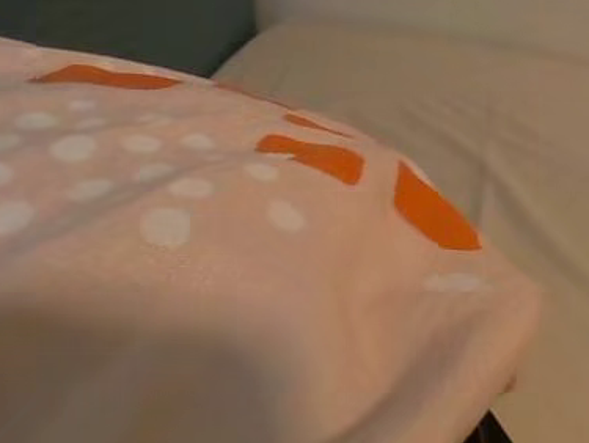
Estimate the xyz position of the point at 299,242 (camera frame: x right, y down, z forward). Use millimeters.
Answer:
(1, 3, 88)

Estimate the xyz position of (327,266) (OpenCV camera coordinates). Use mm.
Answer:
(5, 6, 85)

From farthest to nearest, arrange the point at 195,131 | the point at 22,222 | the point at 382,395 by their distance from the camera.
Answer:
the point at 195,131, the point at 22,222, the point at 382,395

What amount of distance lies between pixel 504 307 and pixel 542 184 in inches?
23.38

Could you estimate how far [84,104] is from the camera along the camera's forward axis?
129 mm

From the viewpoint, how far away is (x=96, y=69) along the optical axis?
0.505ft

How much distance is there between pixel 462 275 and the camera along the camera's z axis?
87 mm

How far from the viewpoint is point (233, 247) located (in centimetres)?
8.6

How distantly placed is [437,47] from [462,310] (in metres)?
0.860

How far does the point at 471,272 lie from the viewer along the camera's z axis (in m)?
0.088

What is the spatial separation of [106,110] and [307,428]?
0.274 ft

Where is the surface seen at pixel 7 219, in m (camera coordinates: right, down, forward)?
(-0.042, 0.000, 0.097)

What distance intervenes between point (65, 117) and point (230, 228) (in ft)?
0.179

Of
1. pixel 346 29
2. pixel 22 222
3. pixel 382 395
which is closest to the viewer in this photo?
pixel 382 395

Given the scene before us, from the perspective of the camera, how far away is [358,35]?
2.965ft

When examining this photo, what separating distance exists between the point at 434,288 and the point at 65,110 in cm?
8.2

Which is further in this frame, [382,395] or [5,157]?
[5,157]

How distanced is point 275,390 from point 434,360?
0.73 inches

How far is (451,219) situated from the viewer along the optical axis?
0.339 ft

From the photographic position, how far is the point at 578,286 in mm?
521

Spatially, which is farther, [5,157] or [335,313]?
[5,157]

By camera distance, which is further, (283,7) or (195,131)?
(283,7)

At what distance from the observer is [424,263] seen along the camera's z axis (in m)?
0.089
